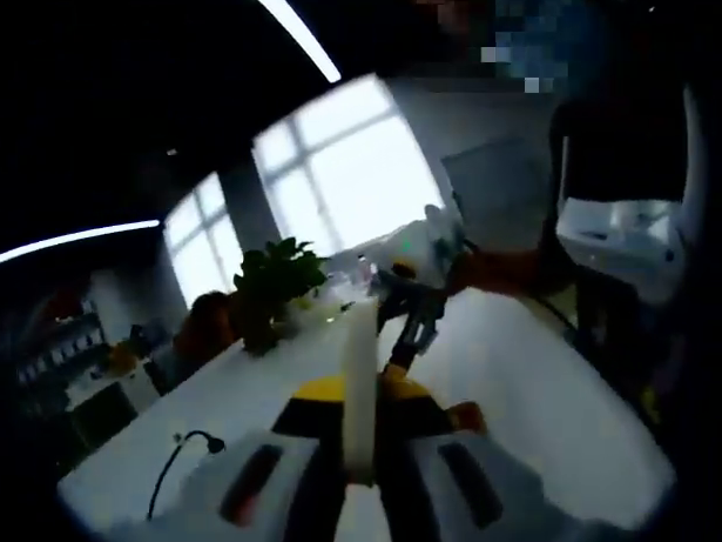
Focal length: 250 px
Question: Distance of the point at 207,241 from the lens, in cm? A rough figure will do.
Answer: Somewhere near 306 cm.

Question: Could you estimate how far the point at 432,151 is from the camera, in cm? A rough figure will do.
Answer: It's 228 cm away.

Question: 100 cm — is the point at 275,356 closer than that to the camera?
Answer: yep

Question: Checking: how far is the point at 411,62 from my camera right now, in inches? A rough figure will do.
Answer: Around 83 in.

